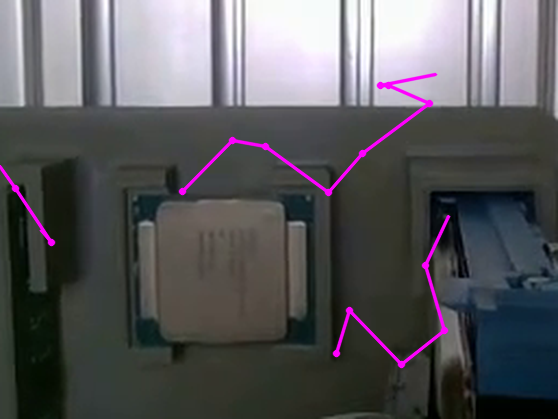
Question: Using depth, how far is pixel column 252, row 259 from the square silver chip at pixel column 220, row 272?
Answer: The estimated distance from the square silver chip at pixel column 220, row 272 to pixel column 252, row 259 is 1.0 centimeters.

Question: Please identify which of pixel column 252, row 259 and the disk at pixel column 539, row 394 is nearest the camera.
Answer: From the camera's viewpoint, the closer of pixel column 252, row 259 and the disk at pixel column 539, row 394 is the disk at pixel column 539, row 394.

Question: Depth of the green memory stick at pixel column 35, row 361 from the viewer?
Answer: Seen from the camera, the green memory stick at pixel column 35, row 361 lies at a depth of 27.3 centimeters.

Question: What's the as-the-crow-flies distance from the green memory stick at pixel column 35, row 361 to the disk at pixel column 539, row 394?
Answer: In the real scene, the green memory stick at pixel column 35, row 361 and the disk at pixel column 539, row 394 are separated by 18.2 centimeters, point to point.

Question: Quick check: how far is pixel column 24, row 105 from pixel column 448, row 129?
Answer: Measured point to point, pixel column 24, row 105 and pixel column 448, row 129 are 12.8 centimeters apart.

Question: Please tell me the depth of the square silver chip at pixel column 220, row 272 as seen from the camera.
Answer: The square silver chip at pixel column 220, row 272 appears at a camera distance of 25.7 centimeters.

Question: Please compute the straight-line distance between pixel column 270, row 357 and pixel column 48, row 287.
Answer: As the crow flies, pixel column 270, row 357 to pixel column 48, row 287 is 6.6 centimeters.

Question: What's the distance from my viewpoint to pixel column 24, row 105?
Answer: In camera coordinates, pixel column 24, row 105 has a depth of 27.5 centimeters.

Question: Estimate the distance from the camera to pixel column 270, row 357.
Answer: Pixel column 270, row 357 sits 26.7 centimeters from the camera.

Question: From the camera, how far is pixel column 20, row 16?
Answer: Pixel column 20, row 16 appears at a camera distance of 27.3 centimeters.

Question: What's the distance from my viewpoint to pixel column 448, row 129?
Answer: The scene depth at pixel column 448, row 129 is 25.3 centimeters.

